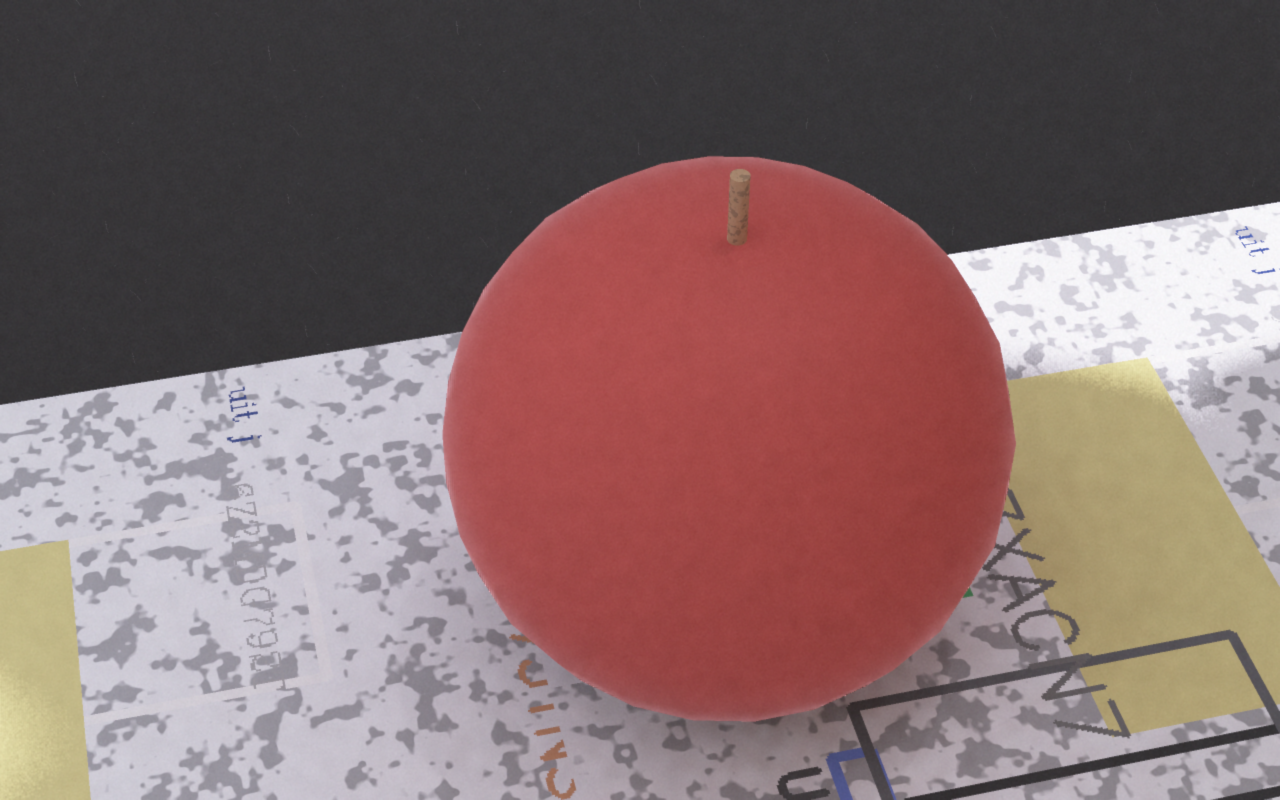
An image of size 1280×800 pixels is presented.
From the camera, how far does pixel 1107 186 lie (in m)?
0.875

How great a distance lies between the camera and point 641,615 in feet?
0.916

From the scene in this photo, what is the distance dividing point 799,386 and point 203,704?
10.3 centimetres

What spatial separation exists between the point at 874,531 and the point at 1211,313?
0.414 ft

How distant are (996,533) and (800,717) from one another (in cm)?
4.1

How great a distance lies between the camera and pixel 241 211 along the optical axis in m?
0.784

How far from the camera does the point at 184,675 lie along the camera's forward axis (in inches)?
12.74

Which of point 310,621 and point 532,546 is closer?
point 532,546

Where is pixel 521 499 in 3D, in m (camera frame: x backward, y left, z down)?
(-0.282, 0.015, 0.012)

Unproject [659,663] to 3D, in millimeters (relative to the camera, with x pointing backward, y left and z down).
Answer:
(-284, -2, 33)

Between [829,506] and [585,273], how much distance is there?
4.3 cm

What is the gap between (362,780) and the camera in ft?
1.021

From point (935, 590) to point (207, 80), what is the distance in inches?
19.89

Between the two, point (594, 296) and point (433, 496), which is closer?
point (594, 296)

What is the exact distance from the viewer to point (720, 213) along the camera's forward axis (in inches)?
11.30

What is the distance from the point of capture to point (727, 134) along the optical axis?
2.662ft

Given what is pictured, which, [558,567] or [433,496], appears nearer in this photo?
[558,567]

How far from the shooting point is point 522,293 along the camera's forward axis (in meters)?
0.290

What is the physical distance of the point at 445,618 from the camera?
331 millimetres

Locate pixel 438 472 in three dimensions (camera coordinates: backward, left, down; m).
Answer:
(-0.352, 0.031, 0.011)

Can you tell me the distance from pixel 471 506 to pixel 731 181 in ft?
0.178
